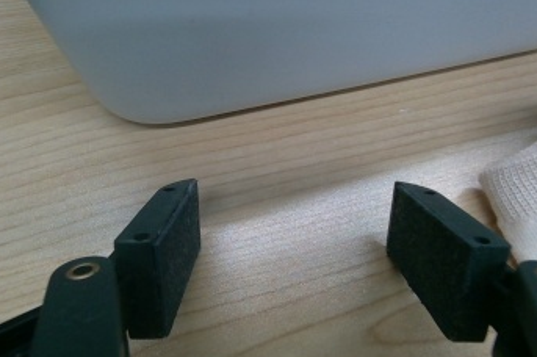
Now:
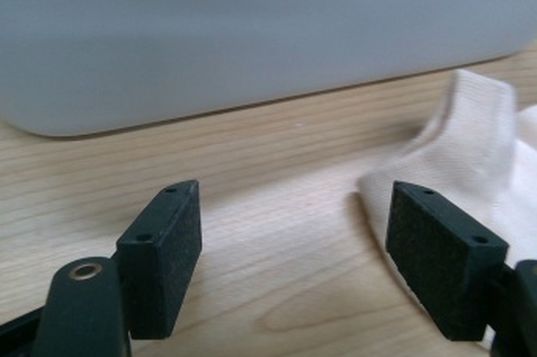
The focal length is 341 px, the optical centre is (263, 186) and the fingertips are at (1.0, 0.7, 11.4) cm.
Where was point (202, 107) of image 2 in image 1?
[292, 93]
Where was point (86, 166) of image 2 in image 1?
[181, 155]
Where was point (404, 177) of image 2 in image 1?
out of view
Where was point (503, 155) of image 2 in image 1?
out of view
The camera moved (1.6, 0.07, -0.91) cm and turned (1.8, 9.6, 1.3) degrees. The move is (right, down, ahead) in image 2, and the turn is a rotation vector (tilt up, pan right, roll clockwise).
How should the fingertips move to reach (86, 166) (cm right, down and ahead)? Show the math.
In image 1: (181, 155)
Lens distortion: small
Corrected for the turn = (181, 155) rotated by (-1.8, -9.6, -1.3) degrees = (117, 167)
Shift in x = 117 − 86 = 31 px
Pixels from centre = 117 − 263 = -146 px
Depth = (focal length × move right − pixels from centre × move ahead) ÷ shift = (341 × 1.6 − (-146) × (-0.91)) ÷ 31 = (545.6 − 132.86) ÷ 31 = 412.74 ÷ 31 = 13.3 cm
Right of the camera = (x − centre x) × depth ÷ focal length = (86 − 263) × 13.3 ÷ 341 = -6.9 cm
Down from the camera = (y − centre y) × depth ÷ focal length = (166 − 186) × 13.3 ÷ 341 = -0.8 cm
Offset = (right, down, depth) − fingertips = (-6.9, -0.8, 13.3) − (1.0, 0.7, 11.4) = (-7.9, -1.5, 1.9) cm
If I closed now, would that point be between the fingertips? no
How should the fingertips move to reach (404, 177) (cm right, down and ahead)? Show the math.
In image 1: out of view, so can't triangulate
Depth ≈ 12.1 cm
Right of the camera = (x − centre x) × depth ÷ focal length = (404 − 263) × 12.1 ÷ 341 = 5.0 cm
Down from the camera = (y − centre y) × depth ÷ focal length = (177 − 186) × 12.1 ÷ 341 = -0.3 cm
Offset = (right, down, depth) − fingertips = (5.0, -0.3, 12.1) − (1.0, 0.7, 11.4) = (4.0, -1.0, 0.7) cm
If I closed now, would that point be between the fingertips? maybe
